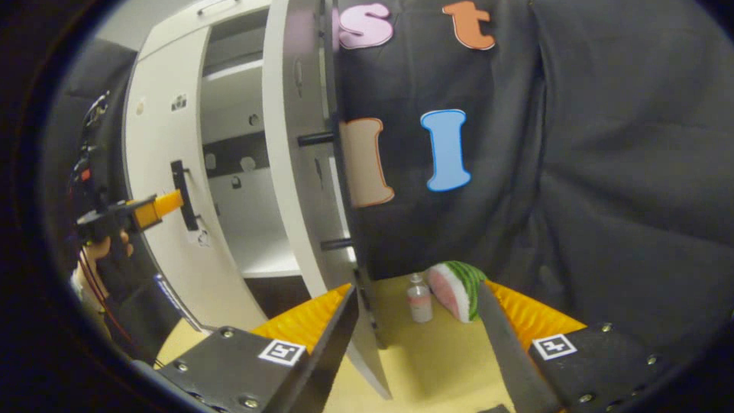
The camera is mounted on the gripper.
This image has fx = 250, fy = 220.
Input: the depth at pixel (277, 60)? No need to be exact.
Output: 13 cm.
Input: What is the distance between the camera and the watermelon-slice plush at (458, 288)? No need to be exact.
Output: 66 cm.
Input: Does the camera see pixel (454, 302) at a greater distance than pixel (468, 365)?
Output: Yes.
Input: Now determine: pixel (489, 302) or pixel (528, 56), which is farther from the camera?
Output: Pixel (528, 56).
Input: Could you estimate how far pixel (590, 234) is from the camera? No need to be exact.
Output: 54 cm.
